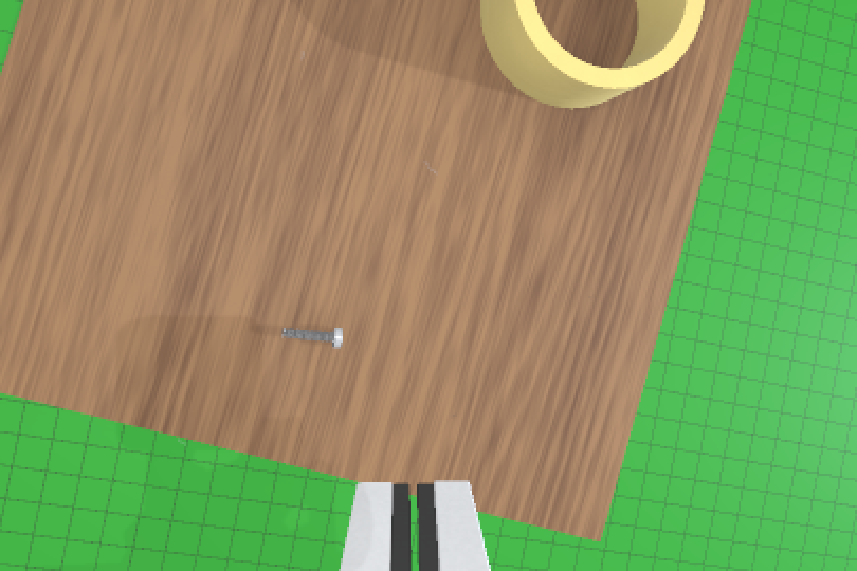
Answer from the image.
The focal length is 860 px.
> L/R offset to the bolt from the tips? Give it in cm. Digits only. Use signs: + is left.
4.3
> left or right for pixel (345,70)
left
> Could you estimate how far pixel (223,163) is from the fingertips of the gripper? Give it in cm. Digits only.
30.5
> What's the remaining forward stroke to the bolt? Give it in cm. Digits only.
27.0
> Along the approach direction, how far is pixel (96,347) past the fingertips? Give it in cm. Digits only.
25.5
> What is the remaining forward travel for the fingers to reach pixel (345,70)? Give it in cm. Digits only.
31.8
